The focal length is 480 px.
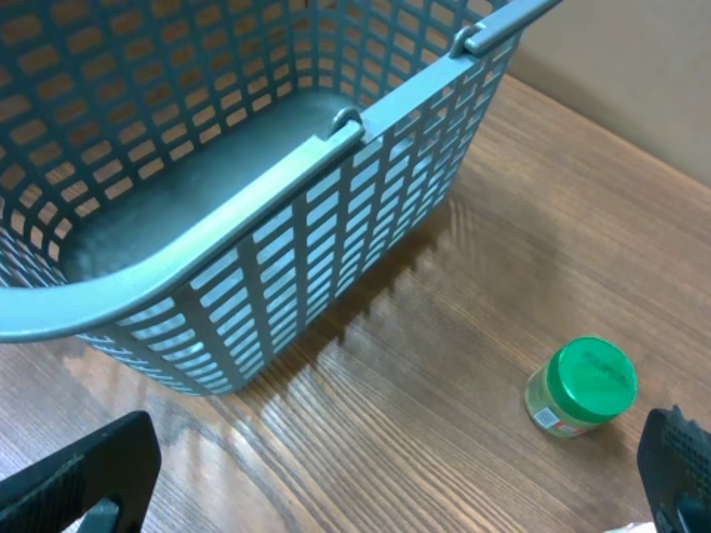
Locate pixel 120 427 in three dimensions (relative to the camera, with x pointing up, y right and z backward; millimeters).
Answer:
(-29, -41, -89)

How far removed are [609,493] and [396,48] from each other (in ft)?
1.538

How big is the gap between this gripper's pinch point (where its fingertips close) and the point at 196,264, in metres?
0.120

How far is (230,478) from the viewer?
400mm

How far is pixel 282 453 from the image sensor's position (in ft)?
1.348

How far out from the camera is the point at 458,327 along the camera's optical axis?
0.475 metres

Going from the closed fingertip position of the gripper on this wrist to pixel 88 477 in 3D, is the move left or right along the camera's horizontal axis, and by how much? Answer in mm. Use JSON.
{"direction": "left", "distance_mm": 50}

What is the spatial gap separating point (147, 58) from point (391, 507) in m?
0.446

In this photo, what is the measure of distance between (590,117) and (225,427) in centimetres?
60.9

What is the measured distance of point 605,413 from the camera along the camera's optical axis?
0.349 m

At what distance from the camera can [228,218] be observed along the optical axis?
7.76 inches

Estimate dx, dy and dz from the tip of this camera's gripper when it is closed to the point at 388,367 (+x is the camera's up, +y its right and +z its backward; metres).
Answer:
(-0.062, 0.024, -0.357)

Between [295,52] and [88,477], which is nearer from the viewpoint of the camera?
[88,477]

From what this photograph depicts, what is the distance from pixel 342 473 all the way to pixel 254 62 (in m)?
0.435

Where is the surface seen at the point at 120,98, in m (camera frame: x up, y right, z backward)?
(0.152, -0.211, -0.454)

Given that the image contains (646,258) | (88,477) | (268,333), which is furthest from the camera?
(646,258)

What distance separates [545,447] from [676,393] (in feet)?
0.503

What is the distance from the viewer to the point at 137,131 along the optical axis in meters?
0.486

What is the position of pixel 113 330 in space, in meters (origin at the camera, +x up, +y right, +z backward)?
(-0.030, -0.110, -0.231)

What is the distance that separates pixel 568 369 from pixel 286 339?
23.2cm

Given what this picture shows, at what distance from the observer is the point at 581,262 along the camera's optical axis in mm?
521

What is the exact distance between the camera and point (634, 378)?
1.188 ft

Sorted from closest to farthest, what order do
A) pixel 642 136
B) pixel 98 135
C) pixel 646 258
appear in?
pixel 98 135
pixel 646 258
pixel 642 136

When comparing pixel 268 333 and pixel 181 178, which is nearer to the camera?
pixel 268 333

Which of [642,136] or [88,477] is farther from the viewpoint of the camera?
[642,136]

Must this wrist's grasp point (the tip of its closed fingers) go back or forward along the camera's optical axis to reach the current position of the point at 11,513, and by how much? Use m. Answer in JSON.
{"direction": "back", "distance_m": 0.029}

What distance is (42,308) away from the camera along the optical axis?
6.74 inches
